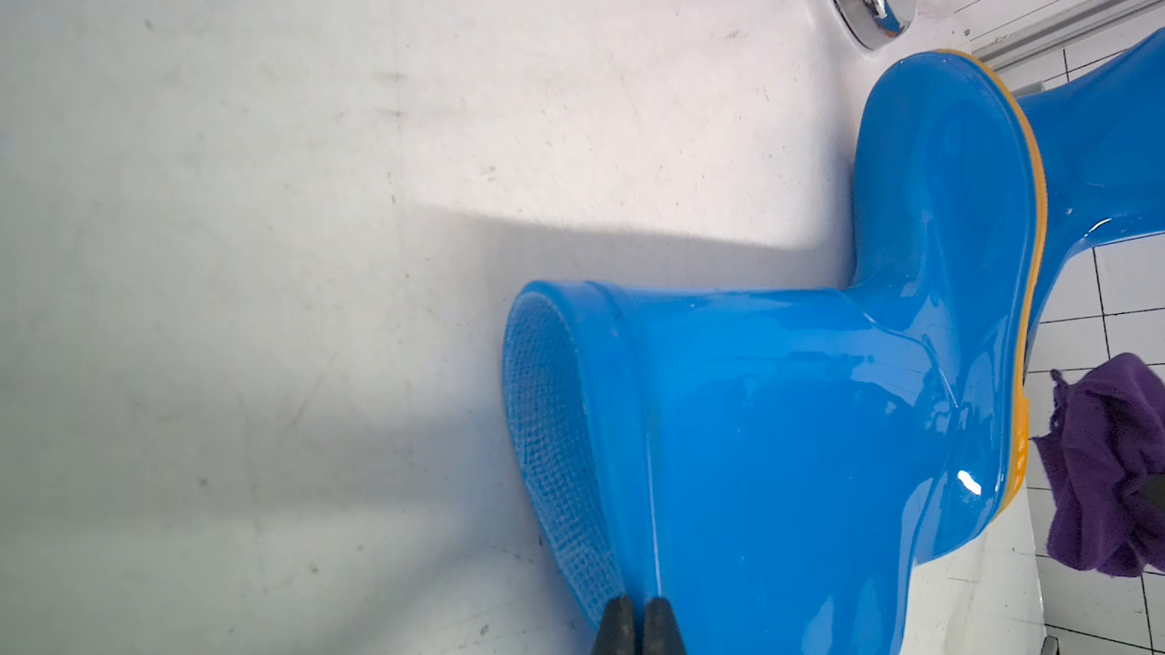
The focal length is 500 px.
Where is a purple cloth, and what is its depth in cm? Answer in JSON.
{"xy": [1123, 434], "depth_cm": 33.0}
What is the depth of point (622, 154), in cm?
15.4
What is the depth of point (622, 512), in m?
0.093
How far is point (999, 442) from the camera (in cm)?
23.4
